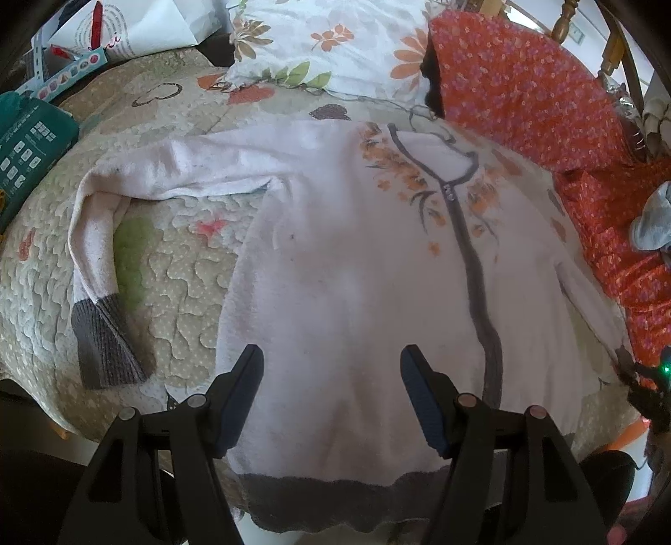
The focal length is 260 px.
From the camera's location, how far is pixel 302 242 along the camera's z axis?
222mm

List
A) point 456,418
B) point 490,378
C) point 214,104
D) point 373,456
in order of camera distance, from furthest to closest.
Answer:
point 214,104, point 490,378, point 373,456, point 456,418

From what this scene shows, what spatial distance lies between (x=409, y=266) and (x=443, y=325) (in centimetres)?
6.3

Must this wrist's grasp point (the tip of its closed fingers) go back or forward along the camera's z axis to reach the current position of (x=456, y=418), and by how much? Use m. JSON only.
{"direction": "back", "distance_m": 0.064}

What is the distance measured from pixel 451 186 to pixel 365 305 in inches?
9.05

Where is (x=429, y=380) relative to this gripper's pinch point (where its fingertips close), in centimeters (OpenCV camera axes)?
(3.6, 0.1, -4.5)

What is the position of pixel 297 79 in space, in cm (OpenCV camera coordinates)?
(-6.6, -38.1, 37.7)

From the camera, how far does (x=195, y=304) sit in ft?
0.563

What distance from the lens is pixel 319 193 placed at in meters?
0.262

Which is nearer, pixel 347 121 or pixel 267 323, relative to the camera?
pixel 267 323

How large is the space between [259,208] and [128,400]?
205 mm

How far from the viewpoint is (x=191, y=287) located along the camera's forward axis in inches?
6.95

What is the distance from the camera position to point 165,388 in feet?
0.466

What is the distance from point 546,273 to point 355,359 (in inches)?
12.73

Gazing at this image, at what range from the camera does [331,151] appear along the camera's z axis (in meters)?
0.308

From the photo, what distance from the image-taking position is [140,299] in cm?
15.9

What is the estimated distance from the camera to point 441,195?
29.6 centimetres

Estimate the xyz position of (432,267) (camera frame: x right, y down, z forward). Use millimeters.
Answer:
(95, -13, 234)

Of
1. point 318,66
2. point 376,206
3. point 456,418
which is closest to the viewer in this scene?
point 456,418

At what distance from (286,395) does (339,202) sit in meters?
0.191

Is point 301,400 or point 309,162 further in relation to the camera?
point 309,162

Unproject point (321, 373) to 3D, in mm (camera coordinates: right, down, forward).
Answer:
(-7, 62, 167)

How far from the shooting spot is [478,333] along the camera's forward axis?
201mm

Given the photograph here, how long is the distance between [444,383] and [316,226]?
185 millimetres

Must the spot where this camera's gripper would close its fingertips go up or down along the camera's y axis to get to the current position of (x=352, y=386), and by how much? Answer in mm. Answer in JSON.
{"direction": "down", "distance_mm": 37}

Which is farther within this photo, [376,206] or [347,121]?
[347,121]

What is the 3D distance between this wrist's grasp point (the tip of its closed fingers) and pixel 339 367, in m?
0.048
